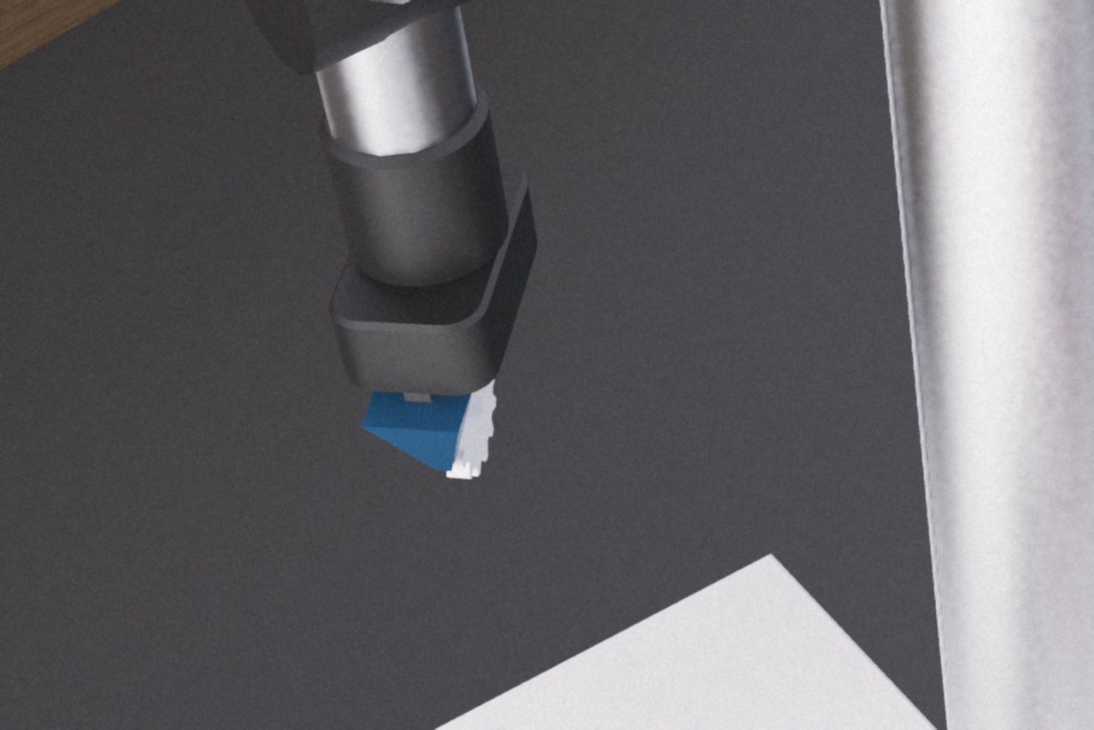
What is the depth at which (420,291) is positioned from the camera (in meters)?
0.671

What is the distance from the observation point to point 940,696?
1.765 meters

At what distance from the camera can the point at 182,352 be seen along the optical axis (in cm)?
241.4

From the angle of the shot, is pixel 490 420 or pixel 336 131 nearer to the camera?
pixel 336 131

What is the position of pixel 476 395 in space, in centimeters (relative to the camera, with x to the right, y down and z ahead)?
(-2.8, 1.2, 75.8)

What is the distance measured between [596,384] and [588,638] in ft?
1.309

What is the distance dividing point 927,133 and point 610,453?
1796mm

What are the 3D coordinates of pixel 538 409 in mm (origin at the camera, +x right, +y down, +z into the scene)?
(-10, 51, 2196)

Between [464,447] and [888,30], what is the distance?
1.422 ft

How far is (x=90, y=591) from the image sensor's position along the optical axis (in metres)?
2.098

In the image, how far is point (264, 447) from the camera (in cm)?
223.5

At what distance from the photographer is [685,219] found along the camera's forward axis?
243.3cm

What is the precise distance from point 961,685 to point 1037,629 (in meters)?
0.036

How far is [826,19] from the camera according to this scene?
9.036 feet

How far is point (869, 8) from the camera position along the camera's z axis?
275.3 cm

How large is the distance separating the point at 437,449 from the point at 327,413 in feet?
5.182

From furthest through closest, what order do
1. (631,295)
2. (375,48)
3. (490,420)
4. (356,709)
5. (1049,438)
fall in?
(631,295), (356,709), (490,420), (375,48), (1049,438)

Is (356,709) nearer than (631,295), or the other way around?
(356,709)

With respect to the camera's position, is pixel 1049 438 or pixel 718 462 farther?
pixel 718 462

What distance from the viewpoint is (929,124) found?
0.320 meters

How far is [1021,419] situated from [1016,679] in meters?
0.074

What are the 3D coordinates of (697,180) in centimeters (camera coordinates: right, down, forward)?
(20.0, -24.4, 249.5)

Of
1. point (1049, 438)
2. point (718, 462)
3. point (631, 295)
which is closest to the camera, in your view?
point (1049, 438)
